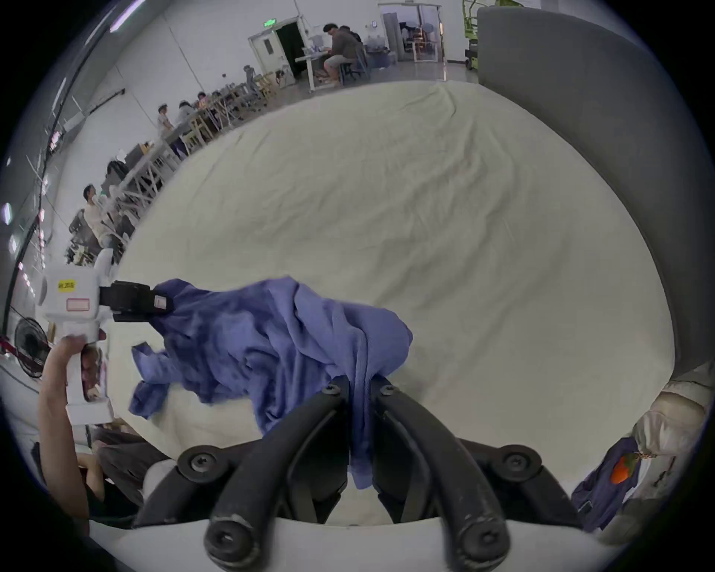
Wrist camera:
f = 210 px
The 3D distance between the surface at 267,205 and the surface at 274,187 comes to 0.060 metres.
The picture puts the surface at 434,210 at a depth of 0.305 metres.
Comparing the surface at 274,187 with the surface at 394,251, the object at greater depth is the surface at 274,187.
The surface at 267,205 sits 0.401 metres from the camera.
The surface at 343,187 sits 0.370 metres from the camera.
The camera's distance to the surface at 536,311 comes out to 0.206 metres.
The depth of the surface at 296,107 is 0.760 metres.
The surface at 343,187 and the surface at 536,311 are 0.373 metres apart.
